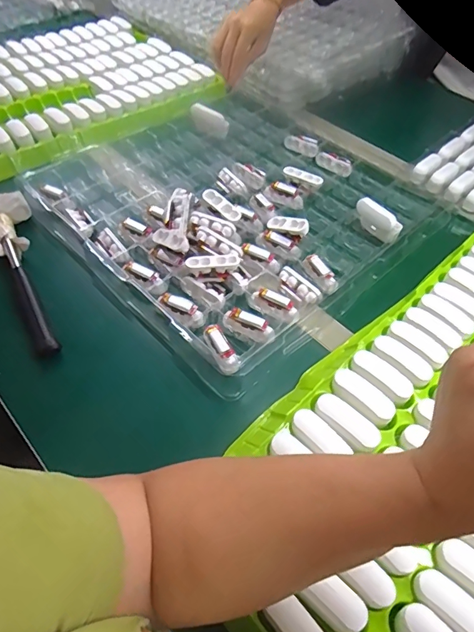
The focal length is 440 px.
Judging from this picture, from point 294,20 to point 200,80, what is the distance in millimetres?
219

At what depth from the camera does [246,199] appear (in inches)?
25.14

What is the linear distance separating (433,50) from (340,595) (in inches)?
37.49

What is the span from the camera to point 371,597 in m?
0.328

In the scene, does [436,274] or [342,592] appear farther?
[436,274]

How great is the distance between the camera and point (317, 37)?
78.5 cm

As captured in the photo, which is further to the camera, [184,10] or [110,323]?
[184,10]

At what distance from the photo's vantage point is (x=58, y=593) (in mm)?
200

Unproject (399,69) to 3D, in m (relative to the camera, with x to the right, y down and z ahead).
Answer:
(0.326, -0.495, 0.881)

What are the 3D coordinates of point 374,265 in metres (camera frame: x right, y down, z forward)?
(0.173, -0.063, 0.554)

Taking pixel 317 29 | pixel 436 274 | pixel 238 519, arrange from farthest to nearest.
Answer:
pixel 317 29 → pixel 436 274 → pixel 238 519

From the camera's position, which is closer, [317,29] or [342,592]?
[342,592]

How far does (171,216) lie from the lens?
54.9cm

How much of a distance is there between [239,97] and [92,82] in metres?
0.261

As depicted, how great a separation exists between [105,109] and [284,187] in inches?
13.06

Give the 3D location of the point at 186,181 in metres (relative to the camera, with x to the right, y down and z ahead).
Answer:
(-0.073, -0.194, 0.634)

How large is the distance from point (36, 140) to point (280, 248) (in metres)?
0.420

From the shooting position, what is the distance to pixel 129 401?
0.485 meters

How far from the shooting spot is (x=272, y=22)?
2.205 feet

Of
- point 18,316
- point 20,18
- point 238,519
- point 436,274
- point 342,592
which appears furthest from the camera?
point 20,18

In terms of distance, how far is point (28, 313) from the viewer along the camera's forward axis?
484mm

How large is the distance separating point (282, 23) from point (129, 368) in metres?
0.738

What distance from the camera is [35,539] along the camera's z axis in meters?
0.200
